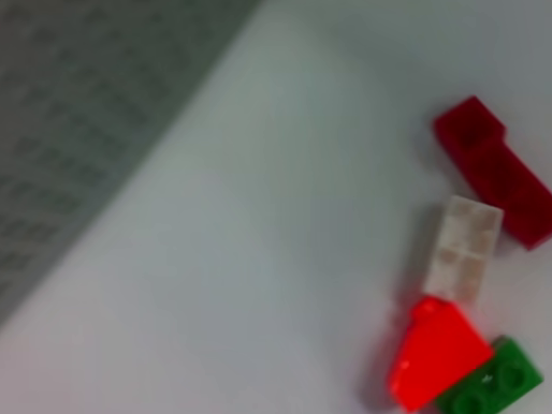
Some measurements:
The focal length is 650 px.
> Could you tell me the width of the white block? I need it in centimetres. Digits only.
1.6
> Figure out the length of the white block. I need it in centimetres. Digits only.
3.2
> Please report the distance between the lens and the white block. I need it in centimetres. Digits only.
20.4
